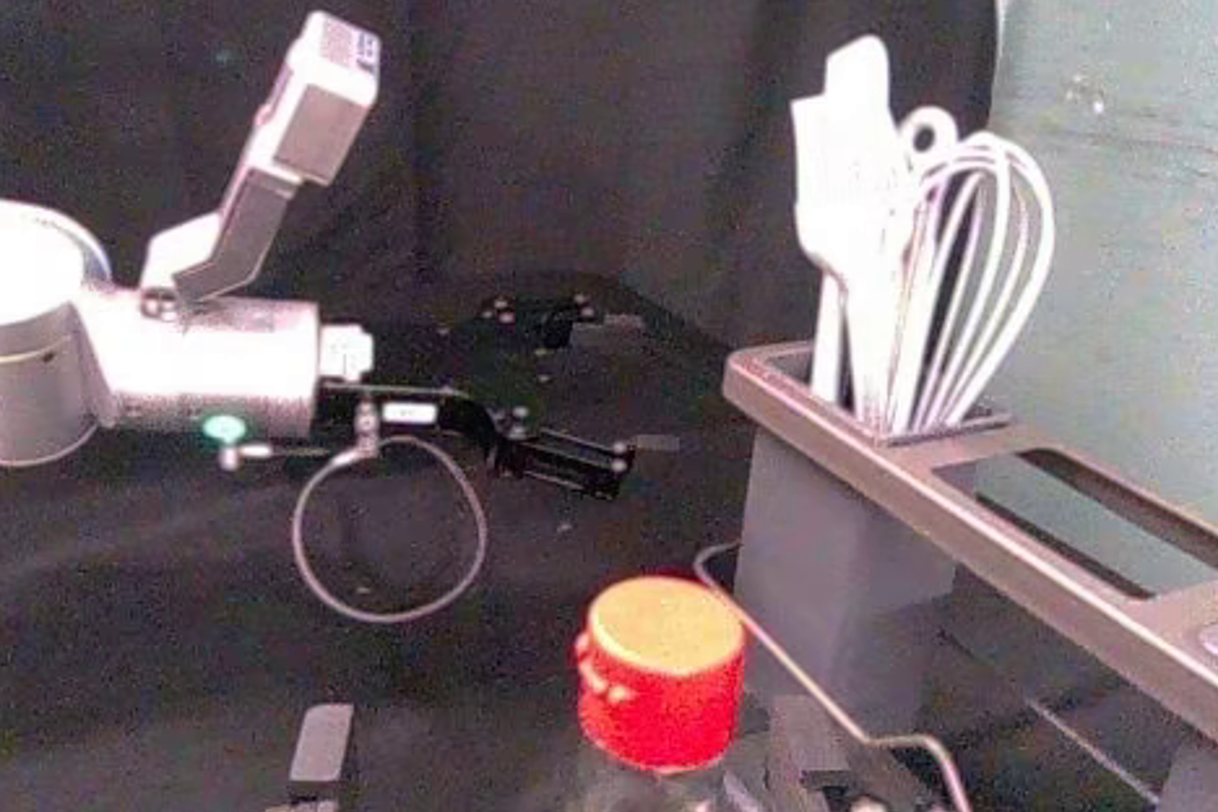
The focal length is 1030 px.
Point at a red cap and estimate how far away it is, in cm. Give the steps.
Pixel: (659, 651)
Endpoints: (659, 579), (659, 771)
Size in the image = 771 - 579 = 192 px
Real size: about 3.5 cm
Depth = focal length * real size / size in the image = 1030 * 3.5 / 192 = 18.8 cm
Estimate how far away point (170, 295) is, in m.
0.380
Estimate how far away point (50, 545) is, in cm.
50.8
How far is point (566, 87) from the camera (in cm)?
85.6
